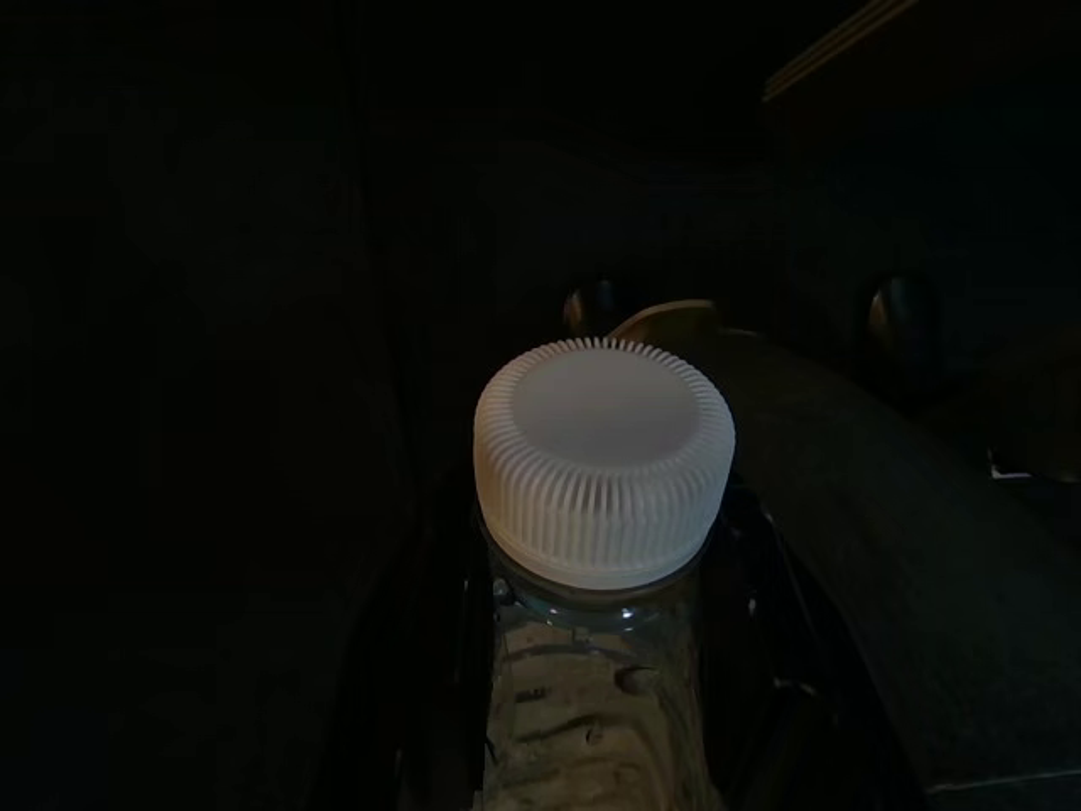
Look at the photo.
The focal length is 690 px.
Can you estimate how wide the white ribbed cap actually is? No need to be exact. About 3 cm.
Let me know the depth of the white ribbed cap. No need to be exact. About 7 cm.
